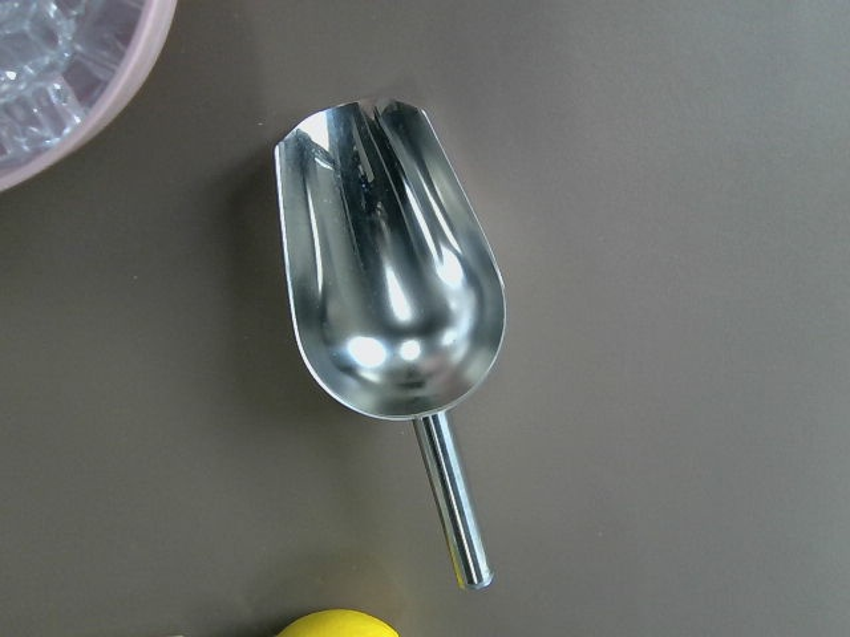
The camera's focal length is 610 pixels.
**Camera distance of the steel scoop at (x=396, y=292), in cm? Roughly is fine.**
Somewhere near 29 cm.

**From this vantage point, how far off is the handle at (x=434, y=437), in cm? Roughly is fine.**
Roughly 29 cm.

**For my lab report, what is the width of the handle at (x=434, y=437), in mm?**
I'd say 16 mm.

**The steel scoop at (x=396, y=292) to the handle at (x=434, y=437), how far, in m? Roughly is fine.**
About 0.07 m.

